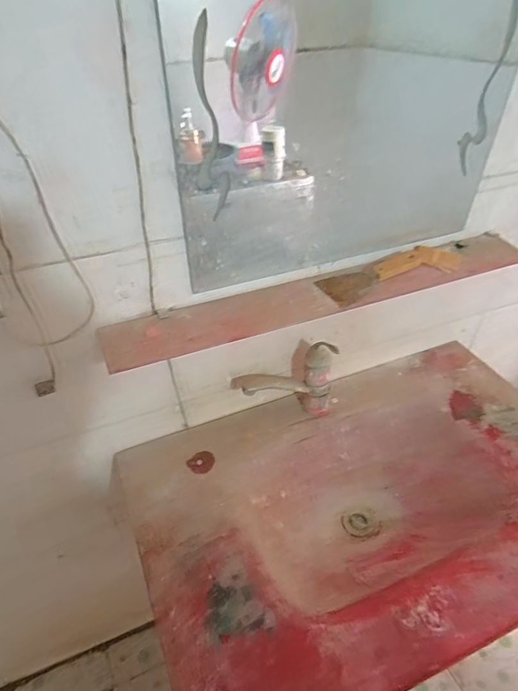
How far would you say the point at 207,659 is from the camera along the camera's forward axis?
0.484 meters

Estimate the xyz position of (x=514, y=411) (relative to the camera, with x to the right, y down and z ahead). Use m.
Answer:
(0.486, 0.131, 0.806)

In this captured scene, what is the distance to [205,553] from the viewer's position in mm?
591

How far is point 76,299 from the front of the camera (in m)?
0.544

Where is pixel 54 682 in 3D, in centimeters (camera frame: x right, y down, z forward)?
(-57.9, 95.4, 104.6)

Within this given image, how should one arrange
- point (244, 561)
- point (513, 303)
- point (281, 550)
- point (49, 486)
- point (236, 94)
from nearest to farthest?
point (244, 561) → point (281, 550) → point (513, 303) → point (49, 486) → point (236, 94)

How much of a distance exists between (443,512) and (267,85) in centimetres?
186.1

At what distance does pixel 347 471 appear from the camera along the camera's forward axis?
2.742ft

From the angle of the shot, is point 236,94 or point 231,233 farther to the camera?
point 236,94

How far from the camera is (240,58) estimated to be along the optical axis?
176.1cm

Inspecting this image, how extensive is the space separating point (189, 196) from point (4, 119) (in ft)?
0.671

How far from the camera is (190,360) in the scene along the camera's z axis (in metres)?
0.690

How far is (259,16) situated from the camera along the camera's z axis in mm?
1731

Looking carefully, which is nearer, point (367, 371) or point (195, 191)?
point (195, 191)

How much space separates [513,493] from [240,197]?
2.156 feet

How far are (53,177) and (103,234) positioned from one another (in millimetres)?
80

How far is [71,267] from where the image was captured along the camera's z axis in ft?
1.721

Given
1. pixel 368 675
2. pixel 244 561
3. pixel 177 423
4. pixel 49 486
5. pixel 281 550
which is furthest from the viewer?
pixel 49 486

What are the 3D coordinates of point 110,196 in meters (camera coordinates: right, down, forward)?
(-0.178, -0.175, 0.506)

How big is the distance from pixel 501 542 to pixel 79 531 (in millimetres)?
1184

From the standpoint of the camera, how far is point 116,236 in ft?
1.751

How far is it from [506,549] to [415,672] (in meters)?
0.235

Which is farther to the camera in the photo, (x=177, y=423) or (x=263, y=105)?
(x=263, y=105)
